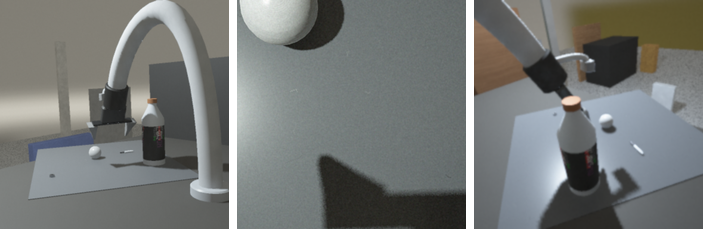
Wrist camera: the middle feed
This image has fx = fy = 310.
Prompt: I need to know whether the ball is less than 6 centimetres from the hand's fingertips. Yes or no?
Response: No.

